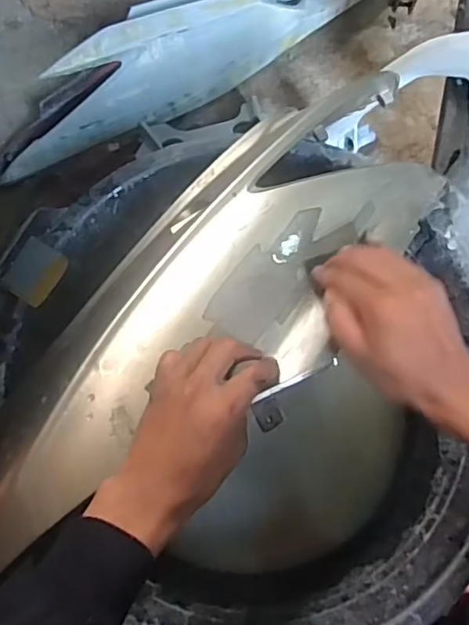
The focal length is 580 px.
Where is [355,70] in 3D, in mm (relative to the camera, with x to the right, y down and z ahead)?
(188, -381, 898)

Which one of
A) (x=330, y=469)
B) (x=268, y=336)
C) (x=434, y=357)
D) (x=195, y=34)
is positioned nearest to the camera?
(x=434, y=357)

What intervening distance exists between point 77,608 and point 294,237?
0.30 metres

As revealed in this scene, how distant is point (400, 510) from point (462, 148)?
433 millimetres

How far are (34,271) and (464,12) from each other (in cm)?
53.8

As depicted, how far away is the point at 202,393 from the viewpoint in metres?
0.38

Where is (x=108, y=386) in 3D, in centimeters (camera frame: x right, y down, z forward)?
(-9.6, 5.5, 44.2)

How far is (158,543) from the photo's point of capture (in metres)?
0.37

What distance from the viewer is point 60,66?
72.2cm

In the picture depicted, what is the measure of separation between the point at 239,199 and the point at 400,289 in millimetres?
162

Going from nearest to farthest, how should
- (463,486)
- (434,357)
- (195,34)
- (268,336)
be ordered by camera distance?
1. (434,357)
2. (268,336)
3. (463,486)
4. (195,34)

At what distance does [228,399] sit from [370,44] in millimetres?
760

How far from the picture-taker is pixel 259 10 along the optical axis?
31.00 inches

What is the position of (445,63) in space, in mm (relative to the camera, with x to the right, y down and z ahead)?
(227, -269, 623)

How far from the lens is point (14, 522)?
1.426 ft

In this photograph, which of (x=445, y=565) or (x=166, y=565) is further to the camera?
(x=166, y=565)

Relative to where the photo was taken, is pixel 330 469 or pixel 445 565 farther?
pixel 330 469

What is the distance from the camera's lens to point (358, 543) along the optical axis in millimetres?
591

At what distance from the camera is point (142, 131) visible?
83.0 cm

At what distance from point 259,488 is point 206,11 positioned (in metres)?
0.60

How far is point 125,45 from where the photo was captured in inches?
28.57

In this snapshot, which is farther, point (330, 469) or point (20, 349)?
point (330, 469)

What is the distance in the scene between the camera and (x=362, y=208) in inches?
20.04
